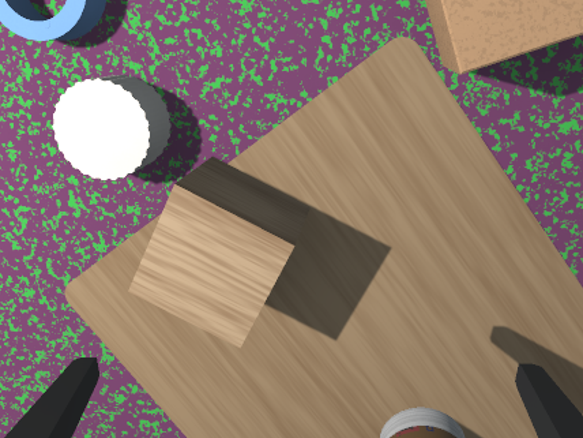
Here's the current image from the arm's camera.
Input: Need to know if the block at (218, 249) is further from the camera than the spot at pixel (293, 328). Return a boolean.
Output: False
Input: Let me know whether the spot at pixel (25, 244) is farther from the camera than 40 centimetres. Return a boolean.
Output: False
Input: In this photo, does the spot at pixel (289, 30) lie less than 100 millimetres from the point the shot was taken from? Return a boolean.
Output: False
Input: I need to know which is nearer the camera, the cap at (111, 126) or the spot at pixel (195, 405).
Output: cap at (111, 126)
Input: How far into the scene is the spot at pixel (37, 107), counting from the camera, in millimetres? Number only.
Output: 284
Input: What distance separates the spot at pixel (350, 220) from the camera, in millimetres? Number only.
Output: 278
